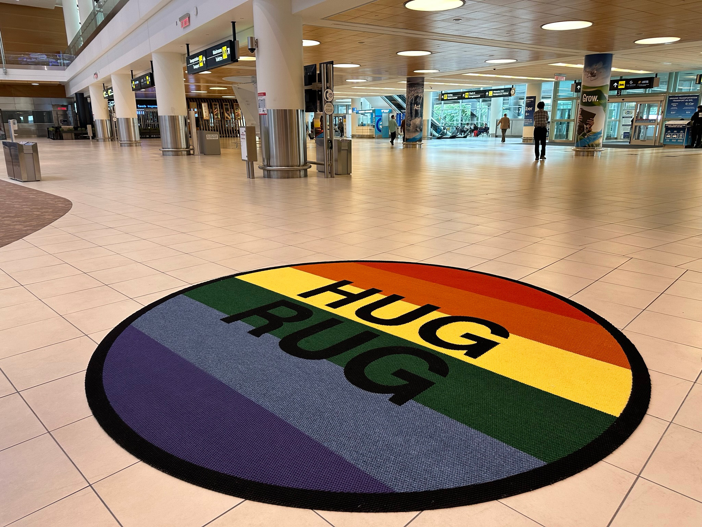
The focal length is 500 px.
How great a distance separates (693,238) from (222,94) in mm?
33123

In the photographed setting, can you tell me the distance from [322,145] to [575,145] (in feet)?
36.1

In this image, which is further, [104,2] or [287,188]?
[104,2]

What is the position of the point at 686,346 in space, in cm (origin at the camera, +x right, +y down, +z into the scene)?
(173, 42, 256)

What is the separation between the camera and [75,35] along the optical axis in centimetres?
3331

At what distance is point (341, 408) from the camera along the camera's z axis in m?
2.01

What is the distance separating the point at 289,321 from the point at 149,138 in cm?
3765

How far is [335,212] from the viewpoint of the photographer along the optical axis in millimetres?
6402

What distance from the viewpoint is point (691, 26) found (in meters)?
11.5

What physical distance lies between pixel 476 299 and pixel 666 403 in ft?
4.19

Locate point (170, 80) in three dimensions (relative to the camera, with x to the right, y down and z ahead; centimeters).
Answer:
(-600, -609, 1655)

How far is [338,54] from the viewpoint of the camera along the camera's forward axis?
15.6 meters

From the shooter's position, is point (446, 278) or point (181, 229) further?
point (181, 229)

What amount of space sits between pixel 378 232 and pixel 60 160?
1439 cm

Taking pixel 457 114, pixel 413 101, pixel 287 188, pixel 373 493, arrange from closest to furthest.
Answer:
pixel 373 493
pixel 287 188
pixel 413 101
pixel 457 114

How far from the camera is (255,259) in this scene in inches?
164

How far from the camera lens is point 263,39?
9.41 m

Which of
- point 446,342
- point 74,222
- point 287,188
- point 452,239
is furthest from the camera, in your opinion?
point 287,188

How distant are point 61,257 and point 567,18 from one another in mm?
10935

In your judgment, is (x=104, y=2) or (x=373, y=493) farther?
(x=104, y=2)

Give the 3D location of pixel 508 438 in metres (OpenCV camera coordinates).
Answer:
(0.57, 0.63, 1.81)

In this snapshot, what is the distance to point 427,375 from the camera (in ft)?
7.37

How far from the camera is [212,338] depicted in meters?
2.66
